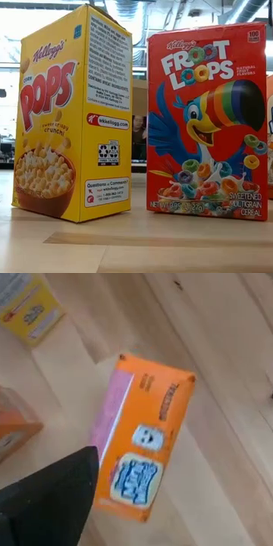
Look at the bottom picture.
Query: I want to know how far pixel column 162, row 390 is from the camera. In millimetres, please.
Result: ~148 millimetres
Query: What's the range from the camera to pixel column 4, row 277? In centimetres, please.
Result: ~18.3 centimetres
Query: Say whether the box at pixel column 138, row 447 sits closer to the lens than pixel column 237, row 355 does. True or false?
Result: true
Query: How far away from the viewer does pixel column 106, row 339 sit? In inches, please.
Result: ~10.3 inches
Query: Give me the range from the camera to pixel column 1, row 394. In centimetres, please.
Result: ~22.7 centimetres
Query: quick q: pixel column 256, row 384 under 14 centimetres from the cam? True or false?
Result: false
